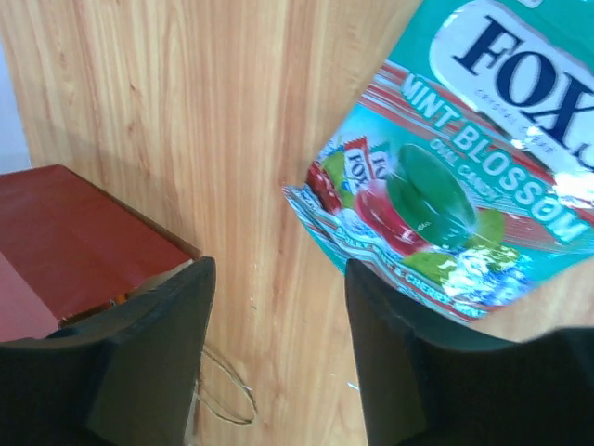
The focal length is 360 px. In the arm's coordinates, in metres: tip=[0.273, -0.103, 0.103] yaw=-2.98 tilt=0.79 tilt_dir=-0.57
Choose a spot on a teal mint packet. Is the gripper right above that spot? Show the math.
Teal mint packet: at (452, 183)
Spot straight below the gripper: (352, 222)
Gap right in the image ≈ 0.047 m
Gap up in the image ≈ 0.030 m
Image right, in the arm's axes = (cos(yaw), sin(yaw)) = (cos(-2.98), sin(-2.98)) = (-0.987, -0.161)
Image up, in the arm's axes = (-sin(yaw), cos(yaw)) = (0.161, -0.987)
Move = gap right * image right + gap up * image up = 0.047 * (-0.987, -0.161) + 0.030 * (0.161, -0.987) = (-0.042, -0.037) m
Target = tip + move = (0.273, -0.103) + (-0.042, -0.037) = (0.231, -0.140) m
Length of the move = sqrt((-0.042)^2 + (-0.037)^2) = 0.056 m
Lined up (within 0.02 m)? 0.056 >= 0.02, so no
